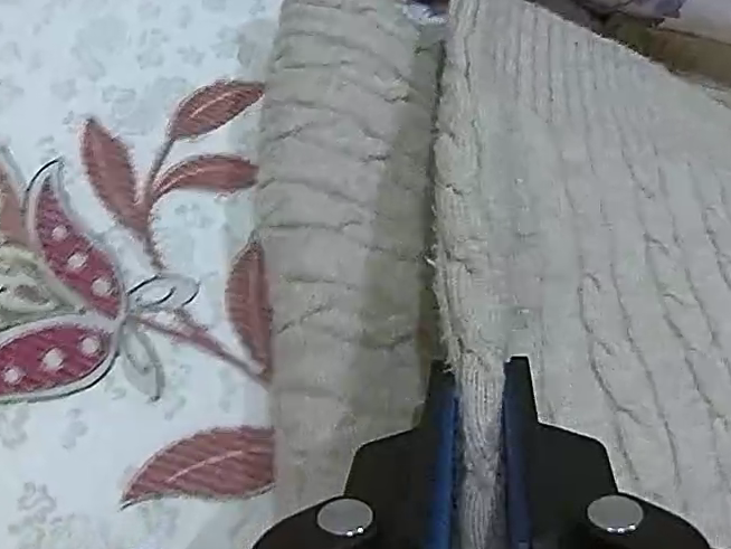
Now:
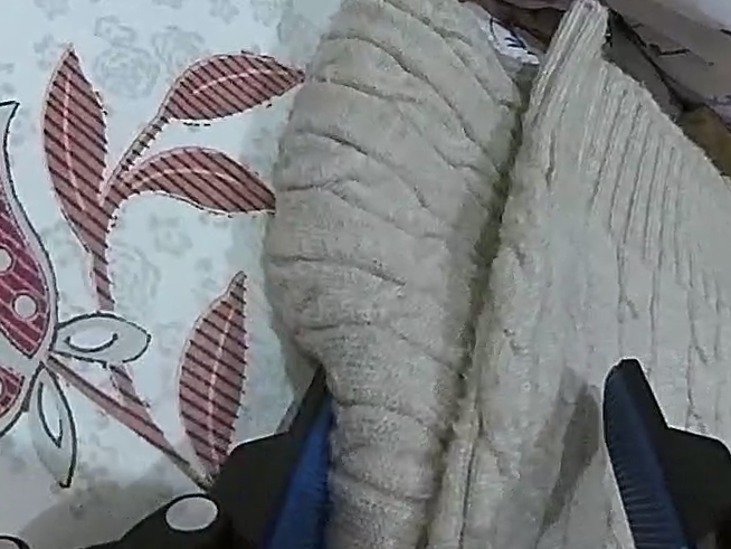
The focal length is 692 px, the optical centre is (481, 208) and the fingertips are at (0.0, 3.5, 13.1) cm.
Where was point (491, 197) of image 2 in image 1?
[428, 116]
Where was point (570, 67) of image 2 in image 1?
out of view
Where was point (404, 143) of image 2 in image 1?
[344, 93]
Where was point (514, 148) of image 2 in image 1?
[439, 71]
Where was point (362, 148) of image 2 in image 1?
[313, 104]
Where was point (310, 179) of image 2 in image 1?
[278, 133]
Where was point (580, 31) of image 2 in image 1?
out of view
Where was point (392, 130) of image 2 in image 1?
[333, 86]
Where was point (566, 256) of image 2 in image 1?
[497, 131]
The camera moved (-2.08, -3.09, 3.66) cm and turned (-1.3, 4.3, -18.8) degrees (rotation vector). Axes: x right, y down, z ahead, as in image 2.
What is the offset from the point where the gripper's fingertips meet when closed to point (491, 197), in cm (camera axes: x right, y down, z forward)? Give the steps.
In image 1: (428, 116)
Lens distortion: small
Corrected for the turn = (428, 116) rotated by (1.3, -4.3, 18.8) degrees = (412, 79)
Parallax in y = 79 - 197 = -118 px
Pixels from centre = 79 - 208 = -129 px
Depth = (focal length * move down - pixels from centre * move ahead) / parallax = (692 * (-3.09) - (-129) * 3.66) / (-118) = (-2138.28 - (-472.14)) / (-118) = -1666.14 / (-118) = 14.1 cm
Right of the camera = (x - centre x) * depth / focal length = (491 - 481) * 14.1 / 692 = 0.2 cm
Down from the camera = (y - centre y) * depth / focal length = (197 - 208) * 14.1 / 692 = -0.2 cm
Offset = (right, down, depth) - fingertips = (0.2, -0.2, 14.1) - (0.0, 3.5, 13.1) = (0.2, -3.7, 1.0) cm
Is that point where the fingertips would close? no
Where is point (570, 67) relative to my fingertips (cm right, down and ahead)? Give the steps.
In image 1: out of view, so can't triangulate
Depth: about 16.8 cm
Right of the camera = (x - centre x) * depth / focal length = (570 - 481) * 16.8 / 692 = 2.2 cm
Down from the camera = (y - centre y) * depth / focal length = (67 - 208) * 16.8 / 692 = -3.4 cm
Offset = (right, down, depth) - fingertips = (2.2, -3.4, 16.8) - (0.0, 3.5, 13.1) = (2.2, -6.9, 3.7) cm
Is that point where the fingertips would close? no
